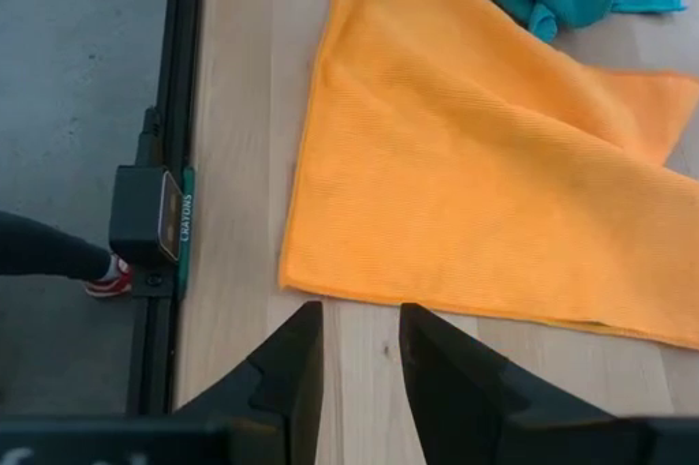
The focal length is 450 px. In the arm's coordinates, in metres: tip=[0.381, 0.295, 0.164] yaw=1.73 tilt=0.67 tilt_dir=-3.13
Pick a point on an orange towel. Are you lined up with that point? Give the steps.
Orange towel: pixel (490, 202)
Where the gripper would land if lowered straight down: (314, 357)
Error right in the image ≈ 0.130 m
Error up in the image ≈ 0.114 m
Image right, in the arm's axes = (cos(yaw), sin(yaw)) = (cos(1.73), sin(1.73)) = (-0.159, 0.987)
Image up, in the arm's axes = (-sin(yaw), cos(yaw)) = (-0.987, -0.159)
Move = error right · image right + error up · image up = 0.130 · (-0.159, 0.987) + 0.114 · (-0.987, -0.159) = (-0.133, 0.110) m
Target = tip + move = (0.381, 0.295) + (-0.133, 0.110) = (0.248, 0.405) m
Length of the move = √((-0.133)² + 0.110²) = 0.173 m
Lined up (within 0.02 m)? 0.173 ≥ 0.02, so no
